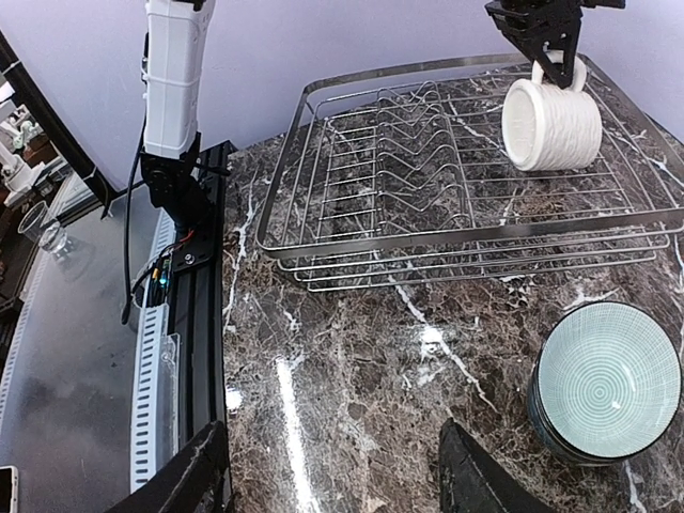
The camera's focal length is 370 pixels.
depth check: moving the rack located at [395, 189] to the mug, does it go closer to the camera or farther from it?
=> Closer
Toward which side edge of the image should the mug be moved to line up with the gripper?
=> Left
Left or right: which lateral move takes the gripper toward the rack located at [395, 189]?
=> Right
